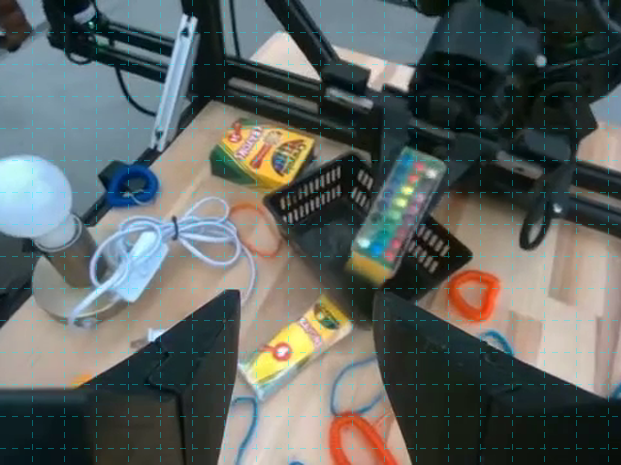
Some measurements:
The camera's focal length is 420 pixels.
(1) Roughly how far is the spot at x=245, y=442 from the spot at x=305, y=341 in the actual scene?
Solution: around 0.088 metres
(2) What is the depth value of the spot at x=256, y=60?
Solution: around 0.579 metres
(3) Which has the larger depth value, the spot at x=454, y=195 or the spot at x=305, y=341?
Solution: the spot at x=454, y=195
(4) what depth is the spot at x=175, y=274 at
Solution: around 0.388 metres
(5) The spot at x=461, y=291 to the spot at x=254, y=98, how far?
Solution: around 0.328 metres
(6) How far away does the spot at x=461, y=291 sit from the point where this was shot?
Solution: around 0.398 metres
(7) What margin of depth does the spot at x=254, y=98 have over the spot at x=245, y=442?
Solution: around 0.210 metres
